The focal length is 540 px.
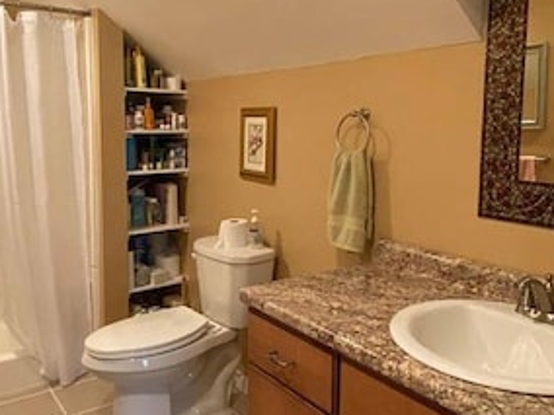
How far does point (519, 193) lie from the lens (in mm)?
1444

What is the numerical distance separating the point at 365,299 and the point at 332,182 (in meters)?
0.58

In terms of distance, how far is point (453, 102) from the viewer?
1583 mm

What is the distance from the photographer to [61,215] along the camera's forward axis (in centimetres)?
268

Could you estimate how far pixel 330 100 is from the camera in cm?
201

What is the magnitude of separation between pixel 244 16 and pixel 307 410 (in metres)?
1.45

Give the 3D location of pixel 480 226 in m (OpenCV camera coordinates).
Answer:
(0.59, 0.05, 1.55)

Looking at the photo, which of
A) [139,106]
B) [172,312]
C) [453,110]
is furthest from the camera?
[139,106]

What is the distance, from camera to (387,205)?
184 cm

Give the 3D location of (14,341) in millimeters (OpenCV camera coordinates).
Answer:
(-1345, 689, 2893)

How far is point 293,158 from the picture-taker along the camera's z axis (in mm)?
2224

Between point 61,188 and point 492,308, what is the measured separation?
208cm

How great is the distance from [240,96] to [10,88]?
104 cm

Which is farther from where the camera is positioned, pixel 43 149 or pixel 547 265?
pixel 43 149

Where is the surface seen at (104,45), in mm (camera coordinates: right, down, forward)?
(-827, -786, 2639)

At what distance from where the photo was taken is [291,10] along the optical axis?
74.1 inches

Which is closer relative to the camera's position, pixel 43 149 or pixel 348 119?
pixel 348 119

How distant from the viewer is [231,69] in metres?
2.49

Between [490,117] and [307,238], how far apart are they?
942 millimetres

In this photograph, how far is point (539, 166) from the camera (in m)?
1.40

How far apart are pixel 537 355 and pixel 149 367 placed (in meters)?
1.39

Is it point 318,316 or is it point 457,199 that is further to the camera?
point 457,199

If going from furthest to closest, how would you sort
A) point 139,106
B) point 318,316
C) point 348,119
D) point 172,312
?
1. point 139,106
2. point 172,312
3. point 348,119
4. point 318,316
